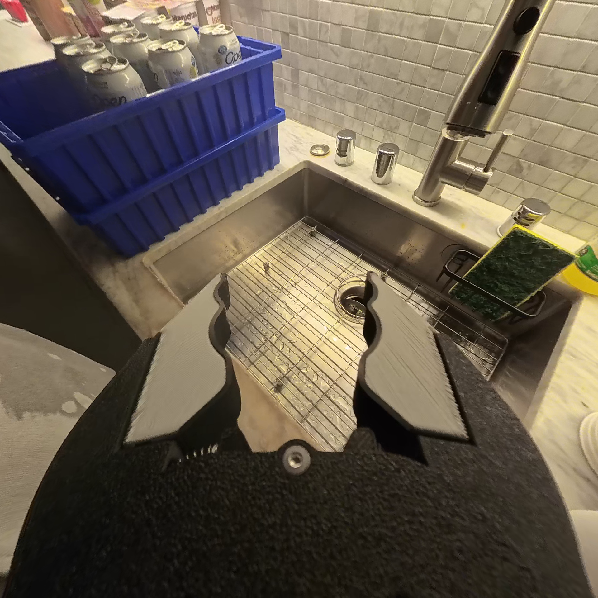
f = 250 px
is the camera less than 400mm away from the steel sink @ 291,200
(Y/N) N
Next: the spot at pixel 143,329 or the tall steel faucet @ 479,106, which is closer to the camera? The tall steel faucet @ 479,106
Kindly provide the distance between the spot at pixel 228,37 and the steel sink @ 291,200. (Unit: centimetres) Around 30.8cm
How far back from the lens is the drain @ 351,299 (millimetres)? Around 593mm
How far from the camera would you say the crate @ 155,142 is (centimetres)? Around 35.8cm
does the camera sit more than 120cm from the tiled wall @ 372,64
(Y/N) N
